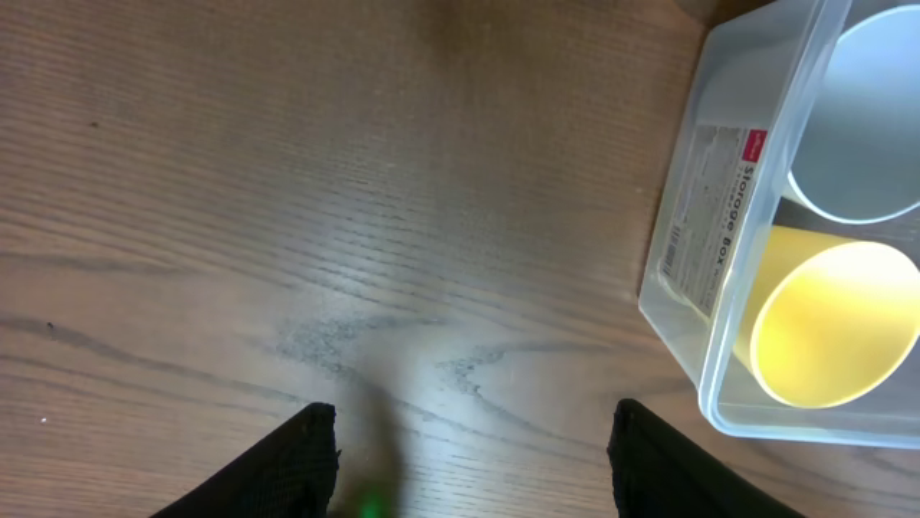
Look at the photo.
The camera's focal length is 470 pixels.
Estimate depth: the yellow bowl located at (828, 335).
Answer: 21.9 cm
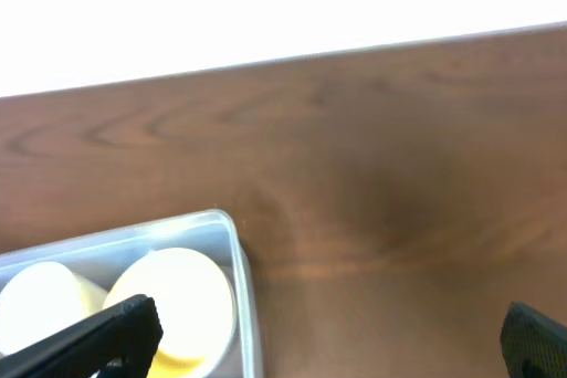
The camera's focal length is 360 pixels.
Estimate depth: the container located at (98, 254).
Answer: 33.8 cm
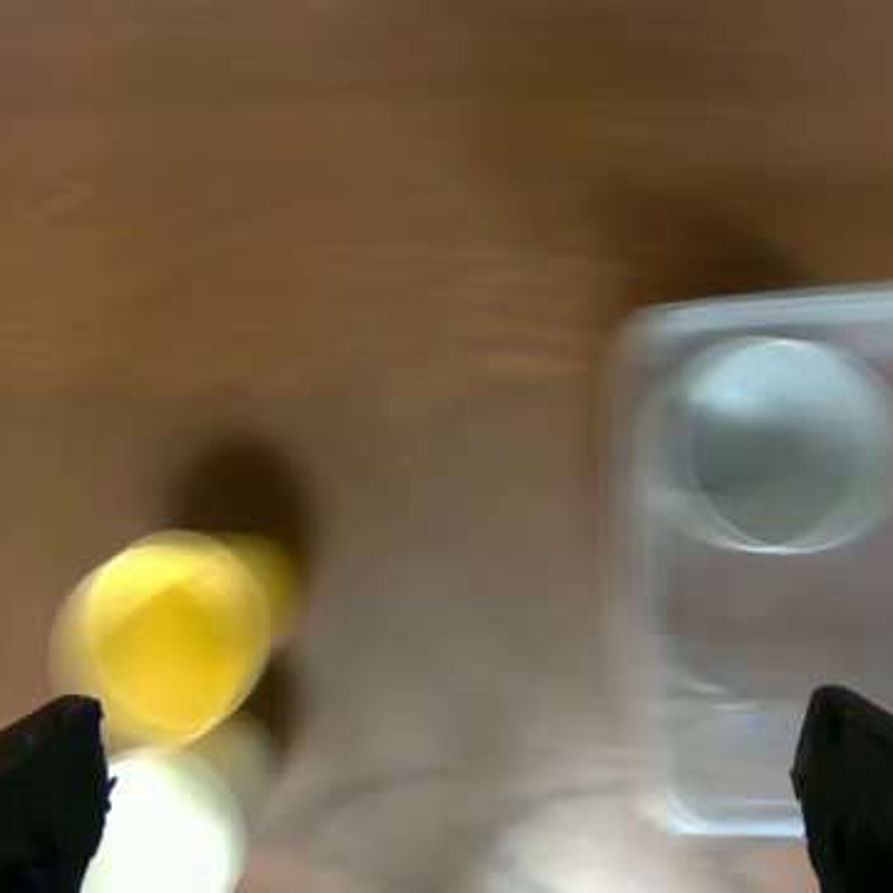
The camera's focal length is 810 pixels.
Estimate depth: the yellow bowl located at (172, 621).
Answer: 32.3 cm
